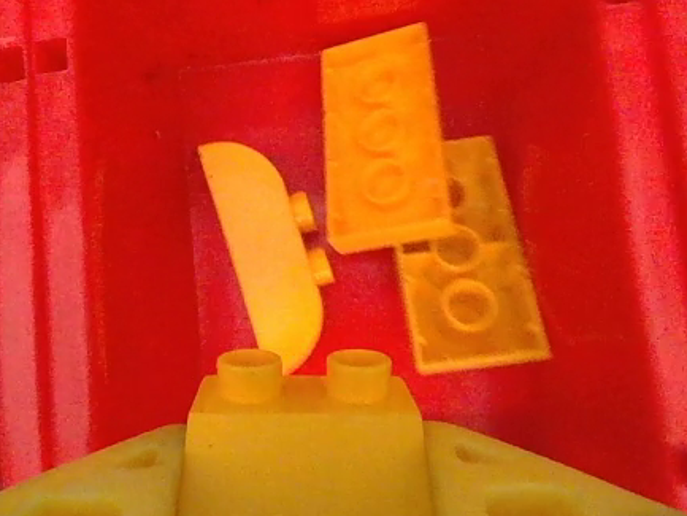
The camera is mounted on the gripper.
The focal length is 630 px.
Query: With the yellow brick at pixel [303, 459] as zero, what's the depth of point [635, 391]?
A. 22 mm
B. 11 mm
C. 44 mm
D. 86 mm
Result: C
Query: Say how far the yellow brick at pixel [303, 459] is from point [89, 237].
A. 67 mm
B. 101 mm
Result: A
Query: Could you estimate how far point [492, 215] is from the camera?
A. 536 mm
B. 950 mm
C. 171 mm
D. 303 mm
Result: C
